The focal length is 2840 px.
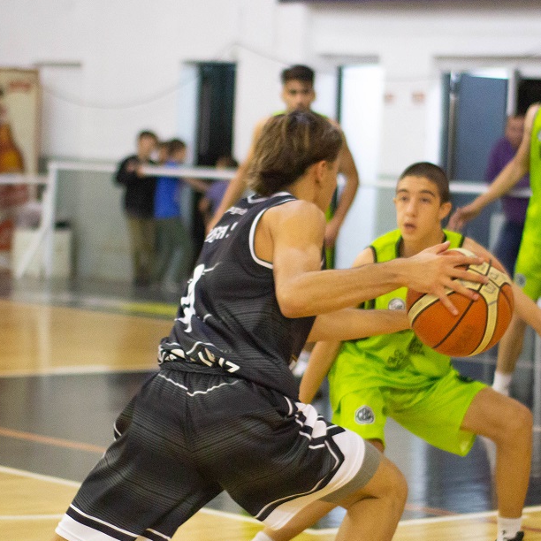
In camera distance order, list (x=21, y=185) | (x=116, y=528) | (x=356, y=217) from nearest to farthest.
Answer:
(x=116, y=528), (x=356, y=217), (x=21, y=185)

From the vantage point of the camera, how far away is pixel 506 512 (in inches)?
367

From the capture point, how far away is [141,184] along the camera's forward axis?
29.6m

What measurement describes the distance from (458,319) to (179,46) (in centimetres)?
2656

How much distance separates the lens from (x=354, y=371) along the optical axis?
9.43m

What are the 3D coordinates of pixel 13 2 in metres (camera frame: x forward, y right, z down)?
(37.01, -3.34, -3.49)

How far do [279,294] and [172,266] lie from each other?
72.3 ft

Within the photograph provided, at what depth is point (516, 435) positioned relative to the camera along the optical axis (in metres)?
9.14

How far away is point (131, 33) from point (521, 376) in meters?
15.6

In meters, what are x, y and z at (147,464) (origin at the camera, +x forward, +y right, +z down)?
(6.84, -0.30, 0.47)

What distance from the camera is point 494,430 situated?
9.18 m

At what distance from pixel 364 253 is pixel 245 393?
8.75 feet

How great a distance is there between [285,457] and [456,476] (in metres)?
6.36

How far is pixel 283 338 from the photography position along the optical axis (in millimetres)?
6979

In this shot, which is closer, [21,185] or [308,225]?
[308,225]

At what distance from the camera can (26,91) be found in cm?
3544

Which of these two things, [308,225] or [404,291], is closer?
[308,225]

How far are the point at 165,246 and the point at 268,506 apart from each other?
21898 mm

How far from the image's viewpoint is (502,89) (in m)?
28.2

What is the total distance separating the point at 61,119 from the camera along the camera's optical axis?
36.4 m

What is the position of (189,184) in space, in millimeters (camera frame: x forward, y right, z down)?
(29444, -837, -892)

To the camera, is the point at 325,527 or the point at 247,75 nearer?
the point at 325,527

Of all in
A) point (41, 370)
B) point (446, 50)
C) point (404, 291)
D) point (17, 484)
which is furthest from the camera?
point (446, 50)
